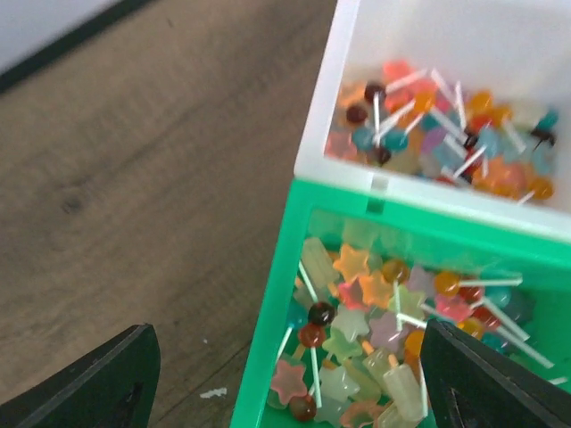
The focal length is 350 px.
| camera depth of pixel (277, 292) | 13.4cm |
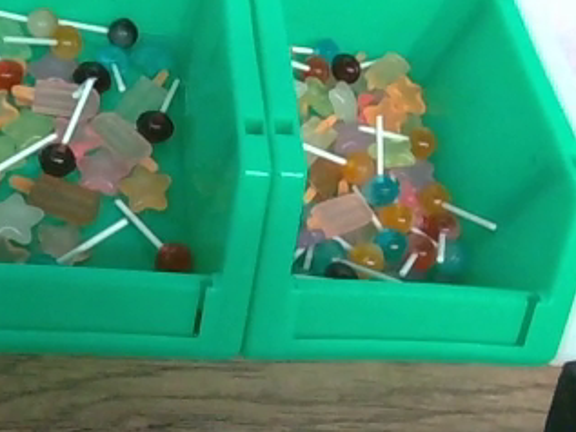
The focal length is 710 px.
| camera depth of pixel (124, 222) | 25.2cm |
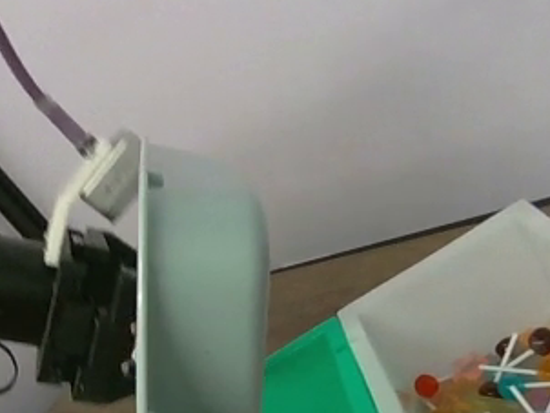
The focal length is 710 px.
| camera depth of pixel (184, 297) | 11.8cm |
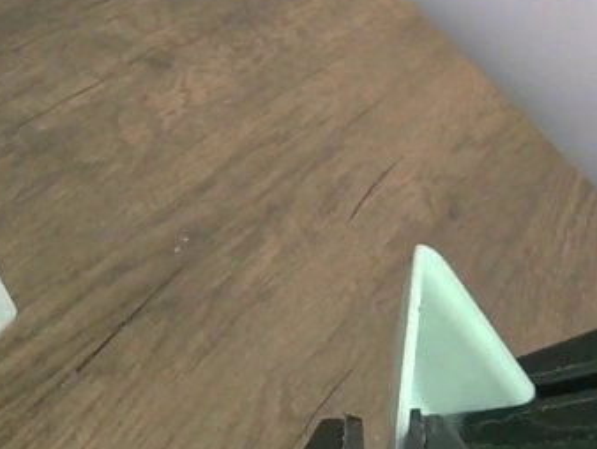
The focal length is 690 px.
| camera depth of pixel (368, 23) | 55.0cm |
